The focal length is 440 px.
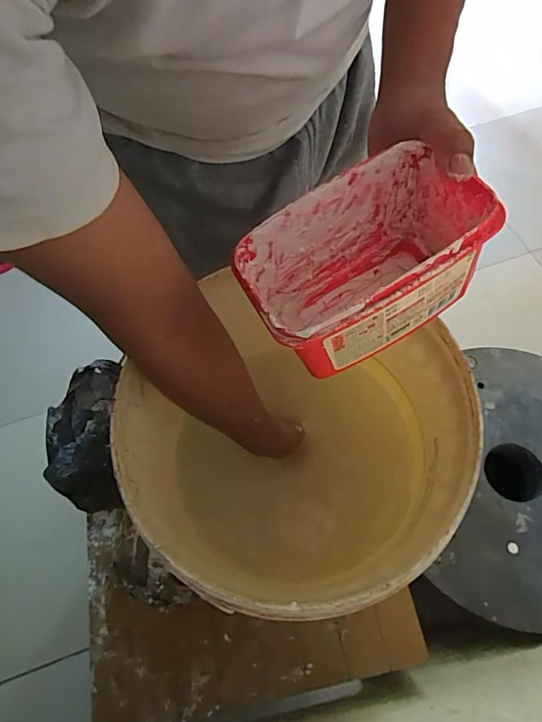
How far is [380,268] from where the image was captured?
1.158ft

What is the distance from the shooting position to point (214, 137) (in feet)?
1.329

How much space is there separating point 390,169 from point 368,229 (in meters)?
0.050

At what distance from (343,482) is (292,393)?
116 millimetres

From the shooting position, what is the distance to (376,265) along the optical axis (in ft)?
1.197

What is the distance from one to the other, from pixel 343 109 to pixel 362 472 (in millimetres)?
413

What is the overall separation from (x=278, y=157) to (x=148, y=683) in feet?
2.200

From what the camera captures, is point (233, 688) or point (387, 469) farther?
point (233, 688)

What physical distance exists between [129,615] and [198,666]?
4.59 inches

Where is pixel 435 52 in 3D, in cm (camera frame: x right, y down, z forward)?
(11.8, -22.2, 31.6)

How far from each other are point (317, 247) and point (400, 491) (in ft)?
0.969

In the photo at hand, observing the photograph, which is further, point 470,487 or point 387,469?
point 387,469

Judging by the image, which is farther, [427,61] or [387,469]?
[387,469]

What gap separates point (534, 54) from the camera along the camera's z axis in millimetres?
1935

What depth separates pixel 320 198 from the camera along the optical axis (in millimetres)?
305

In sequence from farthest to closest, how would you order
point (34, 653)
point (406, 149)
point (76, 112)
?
point (34, 653) → point (406, 149) → point (76, 112)

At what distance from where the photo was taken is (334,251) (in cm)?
35.1

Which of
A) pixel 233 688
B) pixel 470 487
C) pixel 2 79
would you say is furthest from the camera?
pixel 233 688

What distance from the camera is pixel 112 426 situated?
36.0cm

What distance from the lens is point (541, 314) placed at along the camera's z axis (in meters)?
1.341

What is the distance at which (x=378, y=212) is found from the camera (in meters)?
0.337

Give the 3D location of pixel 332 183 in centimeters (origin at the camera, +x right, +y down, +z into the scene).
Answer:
(4.2, -12.2, 30.1)

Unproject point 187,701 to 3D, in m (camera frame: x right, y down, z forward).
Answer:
(-0.107, 0.438, 0.565)
